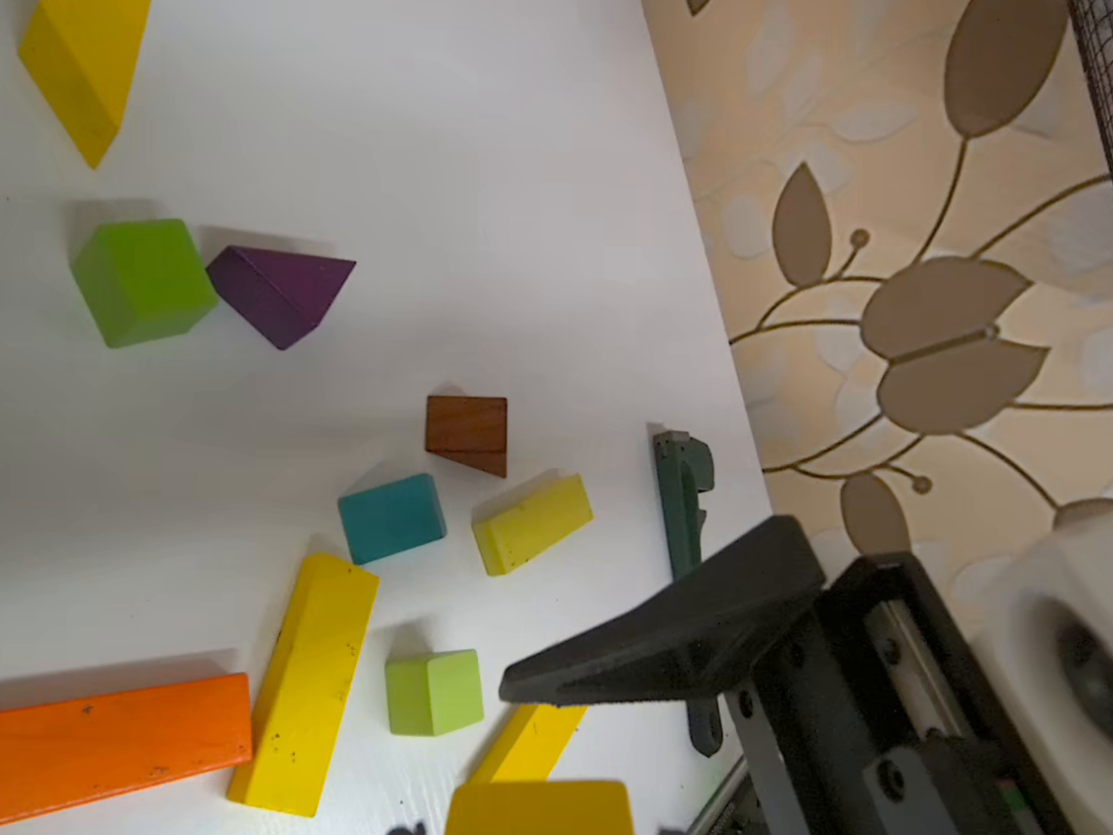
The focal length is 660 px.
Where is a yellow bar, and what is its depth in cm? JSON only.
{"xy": [326, 621], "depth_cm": 26.4}
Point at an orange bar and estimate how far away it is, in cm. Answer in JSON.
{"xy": [10, 766], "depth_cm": 18.3}
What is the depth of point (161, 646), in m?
0.231
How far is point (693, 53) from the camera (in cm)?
71.2
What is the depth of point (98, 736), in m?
0.200
